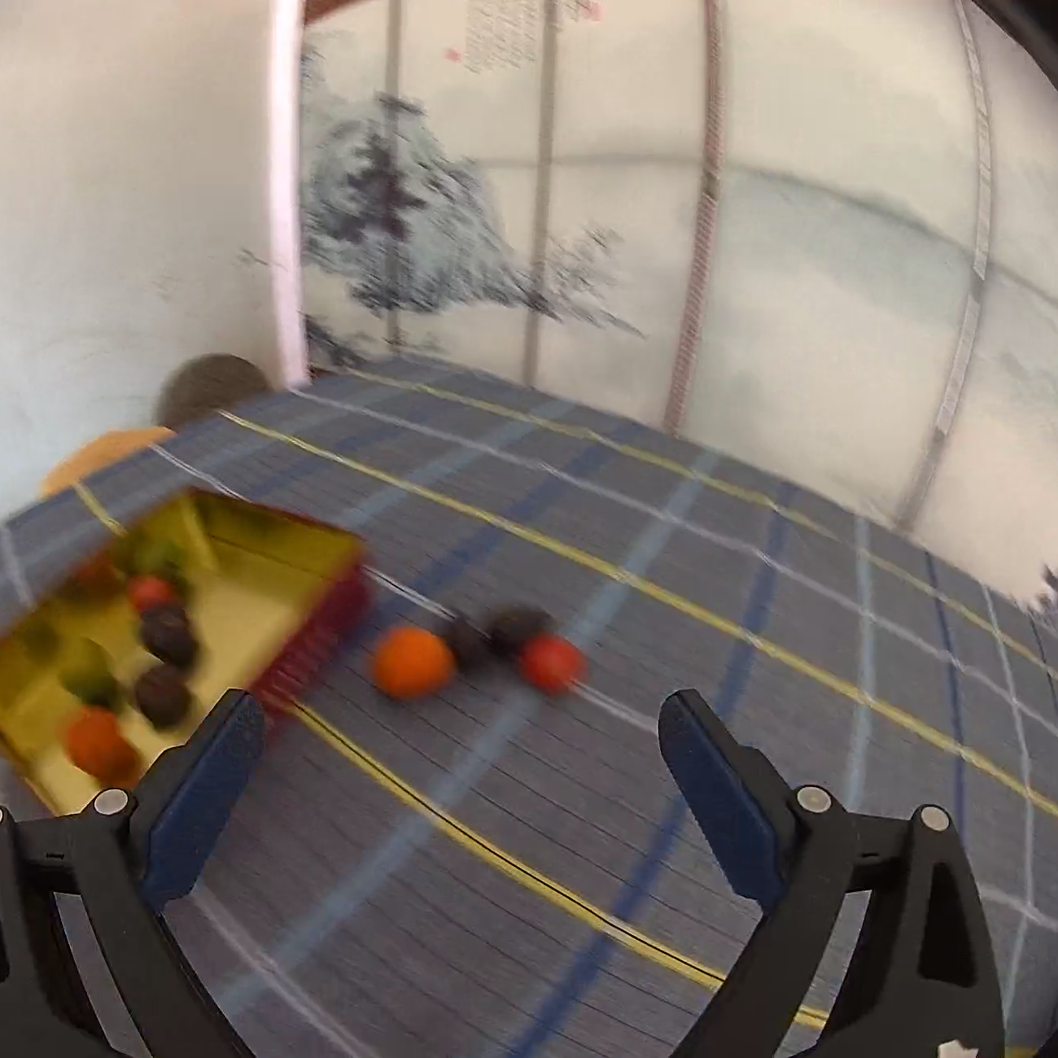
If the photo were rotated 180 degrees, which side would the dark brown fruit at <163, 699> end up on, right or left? Right
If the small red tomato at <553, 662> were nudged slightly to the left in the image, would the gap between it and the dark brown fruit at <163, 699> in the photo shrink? Yes
